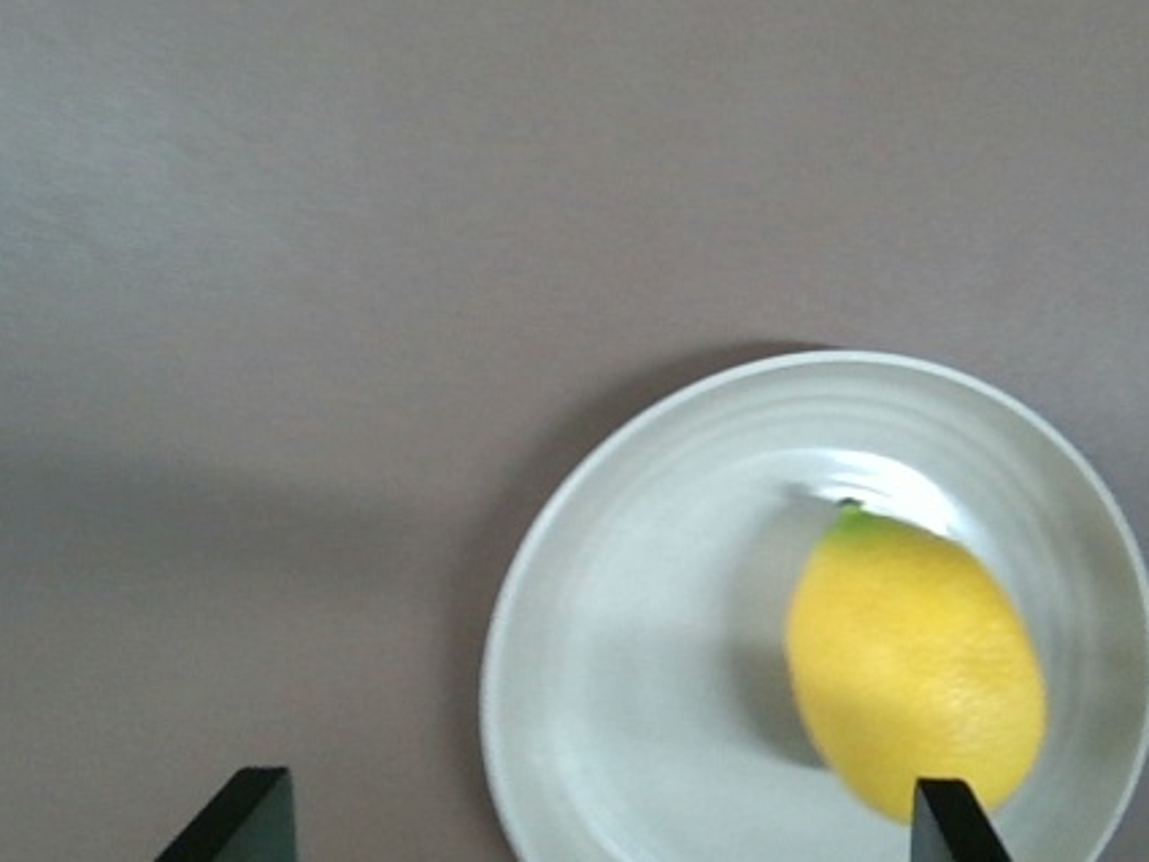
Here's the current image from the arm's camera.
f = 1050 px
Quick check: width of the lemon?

7.1 cm

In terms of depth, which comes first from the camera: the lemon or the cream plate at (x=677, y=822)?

the lemon

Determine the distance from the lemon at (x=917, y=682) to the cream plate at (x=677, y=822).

9.5 cm

